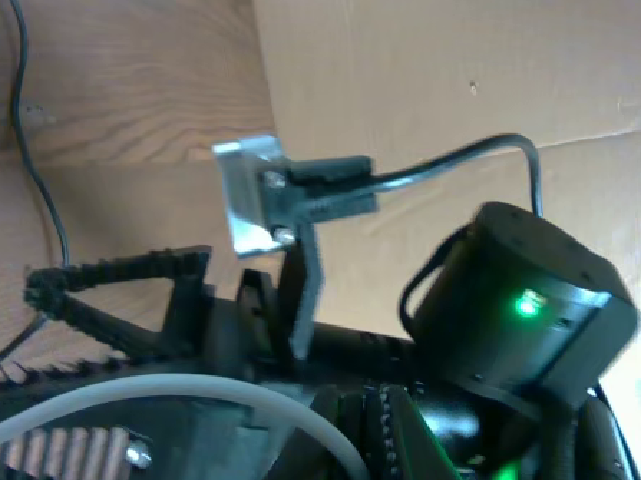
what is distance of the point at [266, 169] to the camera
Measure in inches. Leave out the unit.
6.2
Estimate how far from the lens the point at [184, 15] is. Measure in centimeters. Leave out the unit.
66.3
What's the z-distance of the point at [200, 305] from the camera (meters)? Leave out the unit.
0.234
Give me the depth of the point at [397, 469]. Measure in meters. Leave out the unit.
0.062
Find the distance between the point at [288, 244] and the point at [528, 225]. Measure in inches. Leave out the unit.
3.8
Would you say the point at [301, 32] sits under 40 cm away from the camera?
No
